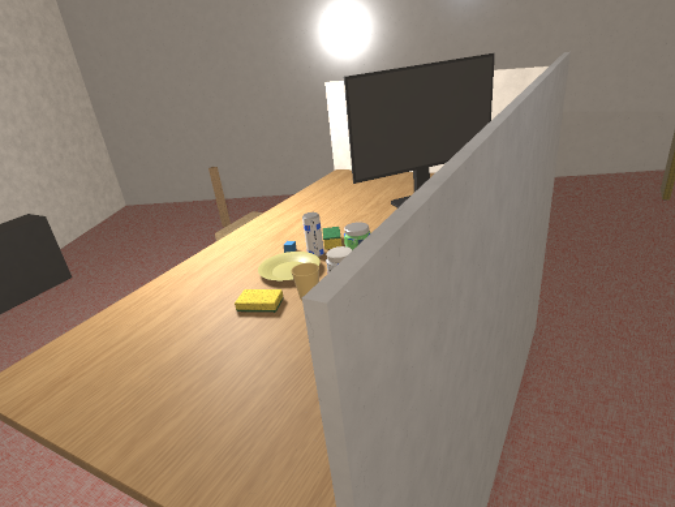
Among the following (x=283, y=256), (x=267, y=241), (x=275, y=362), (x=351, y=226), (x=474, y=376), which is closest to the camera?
(x=474, y=376)

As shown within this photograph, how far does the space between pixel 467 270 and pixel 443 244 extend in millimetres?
151

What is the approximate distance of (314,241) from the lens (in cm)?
138.5

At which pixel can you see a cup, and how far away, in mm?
[305, 280], 1140 mm

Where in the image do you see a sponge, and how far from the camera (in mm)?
(259, 300), 1154 mm

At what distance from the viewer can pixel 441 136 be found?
65.24 inches

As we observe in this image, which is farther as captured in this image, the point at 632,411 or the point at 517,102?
the point at 632,411

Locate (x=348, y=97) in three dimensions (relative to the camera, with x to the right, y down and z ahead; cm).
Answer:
(3.5, -50.3, 148.3)

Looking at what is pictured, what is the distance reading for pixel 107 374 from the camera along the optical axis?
0.98 meters

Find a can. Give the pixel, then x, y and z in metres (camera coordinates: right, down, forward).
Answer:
(313, 233), at (-0.074, -0.059, 1.374)

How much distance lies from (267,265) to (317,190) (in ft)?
2.42

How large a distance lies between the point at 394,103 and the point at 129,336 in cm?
109.7

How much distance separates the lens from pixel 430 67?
5.070 ft

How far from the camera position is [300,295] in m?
1.18

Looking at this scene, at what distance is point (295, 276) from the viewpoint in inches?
45.10

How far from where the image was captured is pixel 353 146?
5.090 ft

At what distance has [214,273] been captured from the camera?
1.39 meters

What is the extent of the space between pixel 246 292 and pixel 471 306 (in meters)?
0.66

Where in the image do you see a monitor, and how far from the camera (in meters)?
(416,116), 1.594 meters

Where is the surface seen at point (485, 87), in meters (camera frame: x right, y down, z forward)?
(0.525, -0.587, 1.649)
